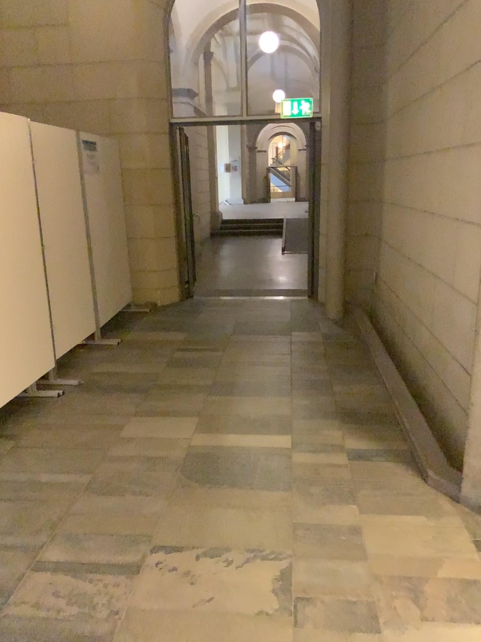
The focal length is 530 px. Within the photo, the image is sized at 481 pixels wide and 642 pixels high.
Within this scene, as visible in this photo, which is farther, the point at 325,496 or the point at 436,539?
the point at 325,496

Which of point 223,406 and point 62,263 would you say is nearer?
point 223,406

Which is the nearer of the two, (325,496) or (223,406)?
(325,496)

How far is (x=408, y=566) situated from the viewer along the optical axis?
2.09m

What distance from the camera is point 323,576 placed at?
80.7 inches

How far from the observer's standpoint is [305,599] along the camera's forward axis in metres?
1.95

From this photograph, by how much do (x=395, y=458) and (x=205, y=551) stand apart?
1.22 m

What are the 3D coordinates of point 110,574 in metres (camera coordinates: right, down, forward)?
(-0.51, 1.02, 2.08)

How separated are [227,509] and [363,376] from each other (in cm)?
197

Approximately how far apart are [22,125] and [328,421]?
2749 mm

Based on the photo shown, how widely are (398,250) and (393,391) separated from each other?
1443mm

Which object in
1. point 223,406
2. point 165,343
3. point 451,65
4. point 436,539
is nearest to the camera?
point 436,539

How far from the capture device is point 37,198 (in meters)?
3.81

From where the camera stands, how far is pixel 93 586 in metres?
2.02

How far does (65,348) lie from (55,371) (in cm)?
23

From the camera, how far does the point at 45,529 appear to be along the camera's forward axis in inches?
93.0

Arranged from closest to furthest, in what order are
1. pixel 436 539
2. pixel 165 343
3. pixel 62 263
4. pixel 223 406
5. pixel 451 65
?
pixel 436 539 → pixel 451 65 → pixel 223 406 → pixel 62 263 → pixel 165 343

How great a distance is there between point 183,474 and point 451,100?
8.65 feet

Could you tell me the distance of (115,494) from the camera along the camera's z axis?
262 cm

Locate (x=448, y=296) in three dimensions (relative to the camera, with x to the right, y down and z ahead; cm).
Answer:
(127, -11, 322)

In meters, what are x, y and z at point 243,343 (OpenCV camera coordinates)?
(0.03, 0.27, 4.89)

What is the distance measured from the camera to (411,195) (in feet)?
13.7

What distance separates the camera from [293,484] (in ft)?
8.78
